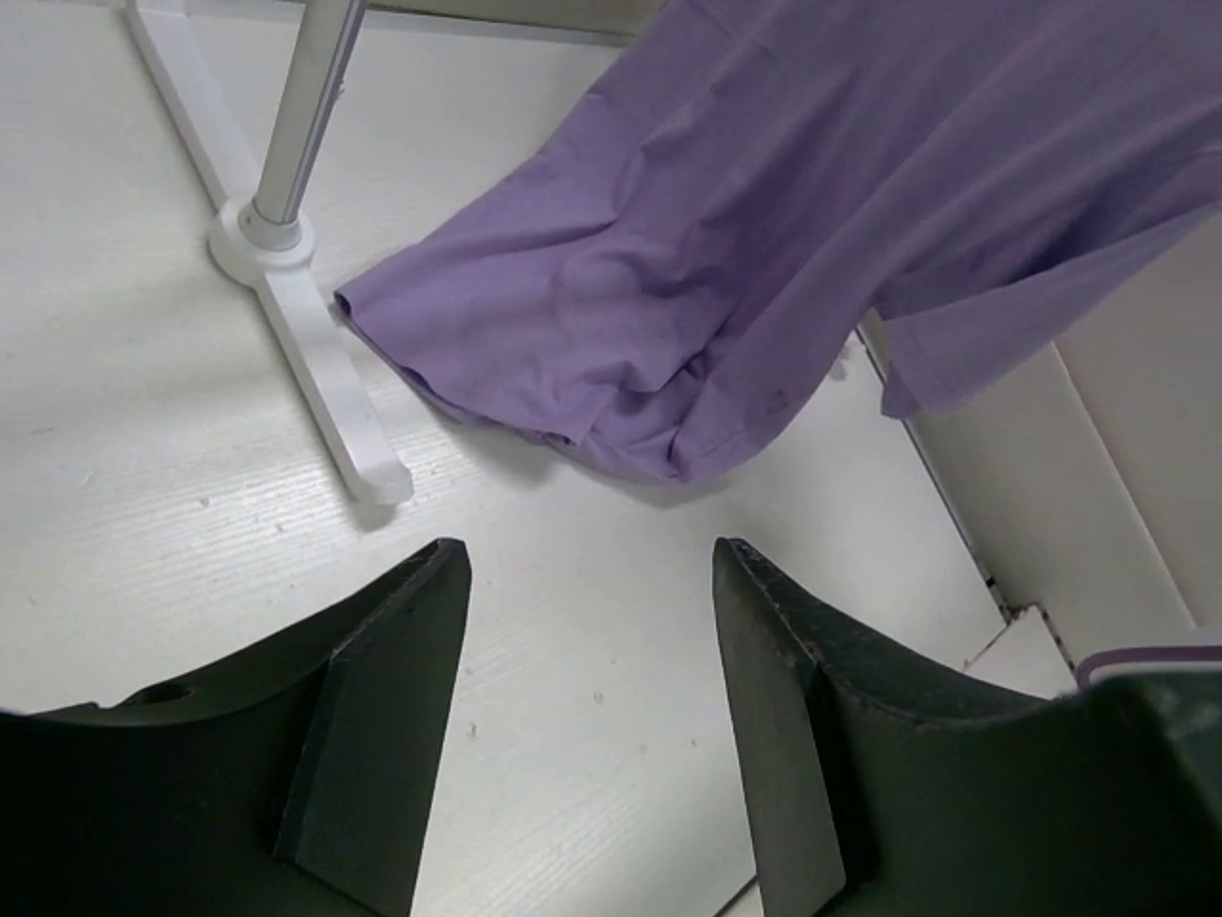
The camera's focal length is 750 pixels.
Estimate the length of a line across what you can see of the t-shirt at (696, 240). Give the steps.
Actual span ≈ 46.4 cm
Edge pixels: (422, 240), (1173, 240)
Apparent span = 1173 - 422 = 751 px
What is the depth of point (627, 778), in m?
0.49
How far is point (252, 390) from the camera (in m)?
0.45
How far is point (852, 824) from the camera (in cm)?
6.4
